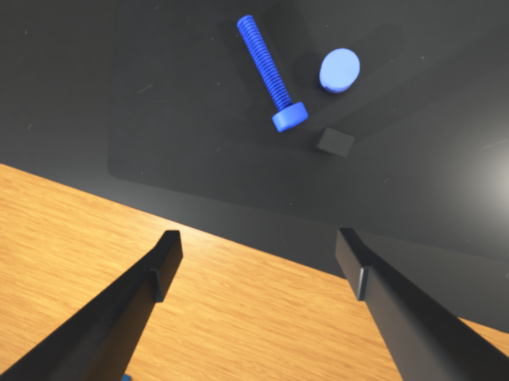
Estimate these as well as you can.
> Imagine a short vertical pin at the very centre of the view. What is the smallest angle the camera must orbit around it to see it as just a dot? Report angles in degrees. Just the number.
14
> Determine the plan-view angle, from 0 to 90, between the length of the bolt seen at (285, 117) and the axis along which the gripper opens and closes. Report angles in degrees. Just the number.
64
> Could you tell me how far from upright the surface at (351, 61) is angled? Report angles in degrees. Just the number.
90
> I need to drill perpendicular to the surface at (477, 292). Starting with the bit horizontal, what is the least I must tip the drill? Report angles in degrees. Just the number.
90
